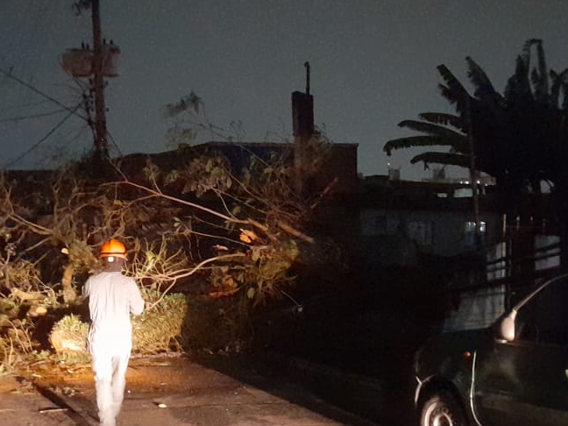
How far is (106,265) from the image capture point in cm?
783

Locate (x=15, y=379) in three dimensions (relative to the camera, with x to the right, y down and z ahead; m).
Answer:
(-3.33, 2.07, 10.45)

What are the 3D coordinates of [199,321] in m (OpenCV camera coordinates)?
(-1.33, 1.70, 13.41)

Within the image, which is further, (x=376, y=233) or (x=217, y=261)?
(x=376, y=233)

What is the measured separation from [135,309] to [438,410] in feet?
9.16

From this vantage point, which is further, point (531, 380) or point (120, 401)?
point (120, 401)

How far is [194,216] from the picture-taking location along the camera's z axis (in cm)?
1500

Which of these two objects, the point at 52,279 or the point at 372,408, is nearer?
the point at 372,408

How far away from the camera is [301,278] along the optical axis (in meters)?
14.5

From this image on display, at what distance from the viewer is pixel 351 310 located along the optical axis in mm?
14579

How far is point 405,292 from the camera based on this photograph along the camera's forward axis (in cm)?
1524

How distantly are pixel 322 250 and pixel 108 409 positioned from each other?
781cm

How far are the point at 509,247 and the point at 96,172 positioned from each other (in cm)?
751

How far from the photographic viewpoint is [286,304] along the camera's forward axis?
14330 mm

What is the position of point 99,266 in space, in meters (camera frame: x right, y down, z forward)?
(-2.93, 0.86, 13.50)

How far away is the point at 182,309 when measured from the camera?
13231 millimetres

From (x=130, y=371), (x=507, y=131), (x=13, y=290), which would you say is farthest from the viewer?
(x=507, y=131)

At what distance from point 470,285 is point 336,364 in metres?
3.60

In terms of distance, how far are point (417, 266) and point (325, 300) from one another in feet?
10.1

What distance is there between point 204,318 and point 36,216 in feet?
12.7

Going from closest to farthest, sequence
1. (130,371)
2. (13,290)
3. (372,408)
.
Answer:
(372,408) < (130,371) < (13,290)

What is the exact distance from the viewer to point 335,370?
11648 mm

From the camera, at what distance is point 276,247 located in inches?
558
